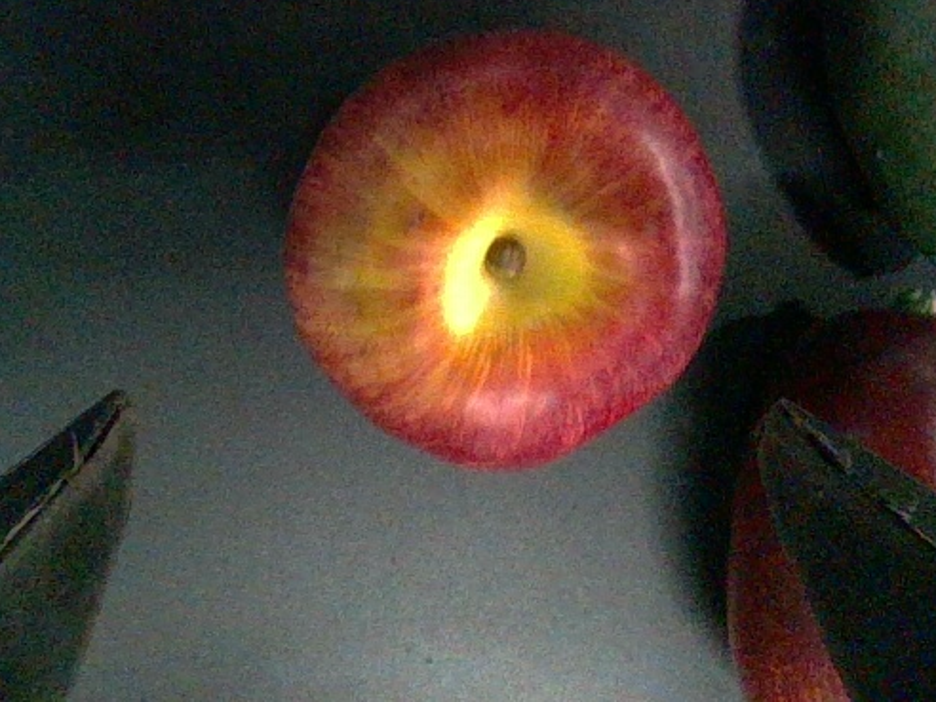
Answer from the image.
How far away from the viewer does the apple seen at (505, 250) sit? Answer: 12.0 cm
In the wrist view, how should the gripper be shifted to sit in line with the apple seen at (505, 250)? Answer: 1.1 cm to the right / 1.0 cm up
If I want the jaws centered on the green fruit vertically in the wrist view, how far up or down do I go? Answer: 2.8 cm up
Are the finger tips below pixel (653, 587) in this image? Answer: no
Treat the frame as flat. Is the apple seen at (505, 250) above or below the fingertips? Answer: above
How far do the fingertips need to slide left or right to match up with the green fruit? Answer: 9.9 cm to the right
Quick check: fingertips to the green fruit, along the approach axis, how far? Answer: 7.7 cm
